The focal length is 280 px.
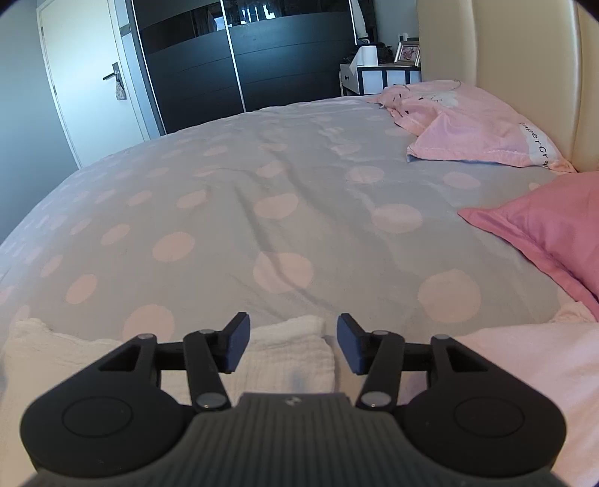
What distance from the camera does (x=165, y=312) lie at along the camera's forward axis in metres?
0.289

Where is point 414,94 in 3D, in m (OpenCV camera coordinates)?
(0.346, -0.457, 0.676)

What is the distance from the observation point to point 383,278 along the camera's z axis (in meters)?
0.281

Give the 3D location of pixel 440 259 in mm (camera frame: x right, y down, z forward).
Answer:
(164, 8, 288)

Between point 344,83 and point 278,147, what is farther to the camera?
point 344,83

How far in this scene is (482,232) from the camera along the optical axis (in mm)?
309

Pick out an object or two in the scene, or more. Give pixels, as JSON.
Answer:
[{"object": "pale pink cloth", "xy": [524, 360]}]

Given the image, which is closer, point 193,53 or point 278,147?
point 278,147

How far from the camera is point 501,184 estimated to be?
389mm

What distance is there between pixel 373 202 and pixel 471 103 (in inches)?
21.00

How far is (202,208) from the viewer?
0.468 metres

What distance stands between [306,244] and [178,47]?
2.144 metres

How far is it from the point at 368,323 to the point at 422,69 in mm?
1329

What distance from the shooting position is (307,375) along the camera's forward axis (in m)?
0.212

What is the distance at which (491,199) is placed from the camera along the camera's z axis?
36.3 centimetres

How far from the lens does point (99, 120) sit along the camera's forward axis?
177.9 cm

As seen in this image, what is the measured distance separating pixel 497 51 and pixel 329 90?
4.794ft

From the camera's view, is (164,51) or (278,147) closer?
(278,147)
